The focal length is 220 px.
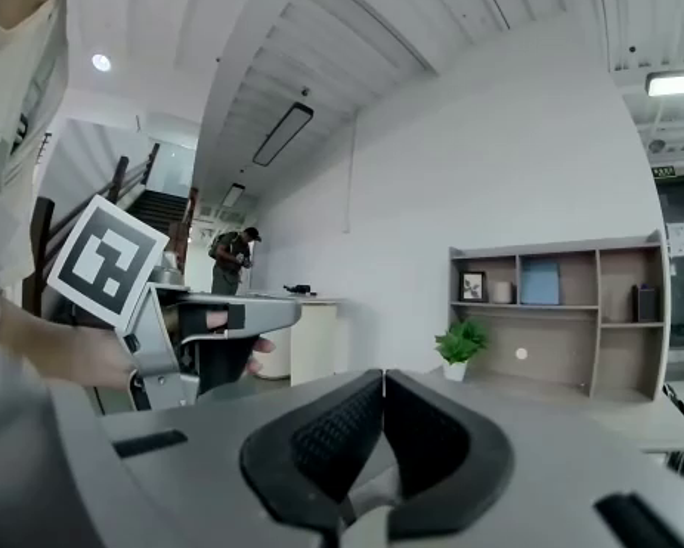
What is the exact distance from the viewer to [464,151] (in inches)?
41.32

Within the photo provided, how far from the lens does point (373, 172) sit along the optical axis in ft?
5.584

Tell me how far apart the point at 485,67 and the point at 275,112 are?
83.04 inches

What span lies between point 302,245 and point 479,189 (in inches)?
79.20

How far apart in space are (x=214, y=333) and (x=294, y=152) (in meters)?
3.337

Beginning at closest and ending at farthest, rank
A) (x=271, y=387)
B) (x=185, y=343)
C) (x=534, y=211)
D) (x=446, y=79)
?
(x=185, y=343) < (x=534, y=211) < (x=446, y=79) < (x=271, y=387)

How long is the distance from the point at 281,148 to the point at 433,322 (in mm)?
2298

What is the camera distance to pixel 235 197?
4003 millimetres

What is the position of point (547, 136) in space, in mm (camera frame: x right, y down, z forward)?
(954, -667, 670)

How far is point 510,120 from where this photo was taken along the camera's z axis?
81.5 cm

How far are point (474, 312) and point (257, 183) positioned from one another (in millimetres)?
4281

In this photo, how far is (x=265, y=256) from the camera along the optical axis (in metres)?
3.788

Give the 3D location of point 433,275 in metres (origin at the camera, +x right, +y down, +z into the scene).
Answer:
(0.518, 0.011, 1.187)

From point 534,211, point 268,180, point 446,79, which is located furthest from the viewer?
point 268,180

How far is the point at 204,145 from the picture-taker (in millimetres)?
2402

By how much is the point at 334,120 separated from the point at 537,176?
2.187 meters

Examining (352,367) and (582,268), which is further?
(352,367)

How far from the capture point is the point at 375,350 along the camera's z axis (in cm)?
151.2

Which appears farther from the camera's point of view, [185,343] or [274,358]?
[274,358]

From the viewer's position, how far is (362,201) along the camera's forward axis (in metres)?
1.775

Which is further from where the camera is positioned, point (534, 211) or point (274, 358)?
point (274, 358)

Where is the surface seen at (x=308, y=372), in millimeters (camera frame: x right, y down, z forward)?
(-223, 615, 1345)

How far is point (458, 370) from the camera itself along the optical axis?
2.628 ft
